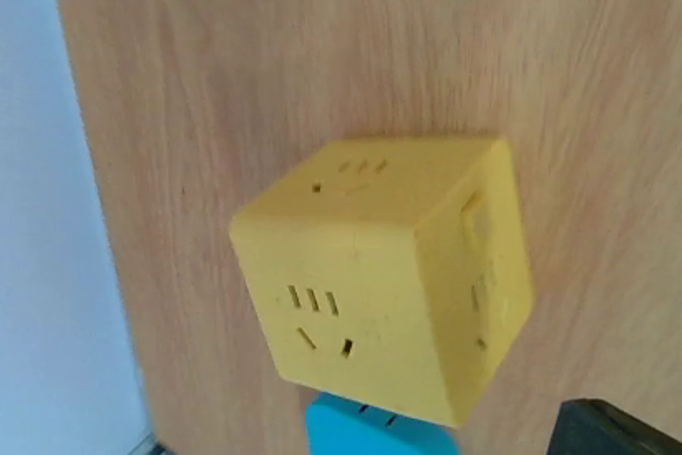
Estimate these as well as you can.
the chunky yellow cube adapter at 382,256 - width: 8.3 cm
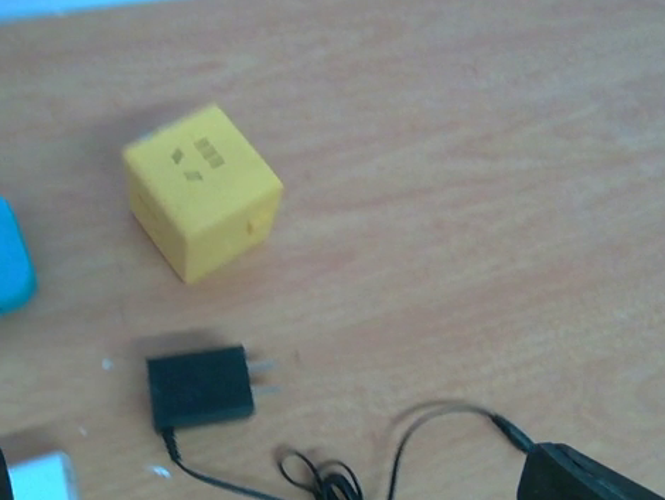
the yellow cube socket at 204,194 - width: 7.6 cm
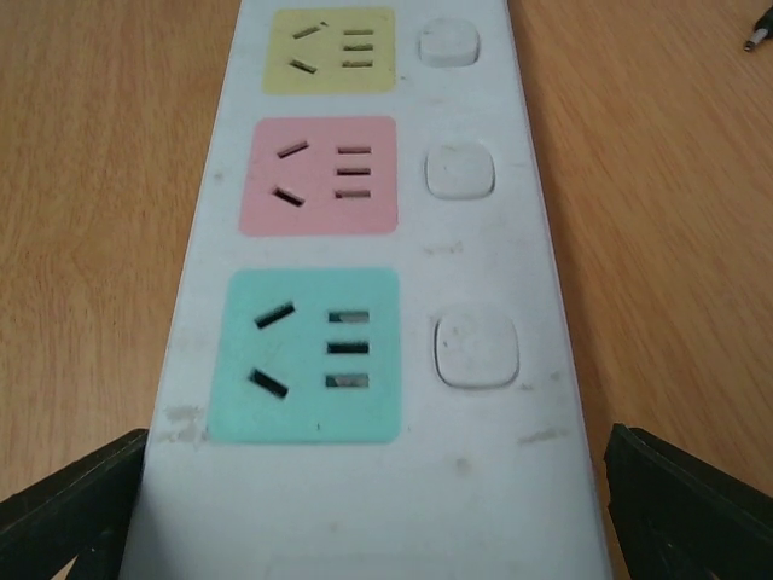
the socket at 307,371 - width: 3.4 cm
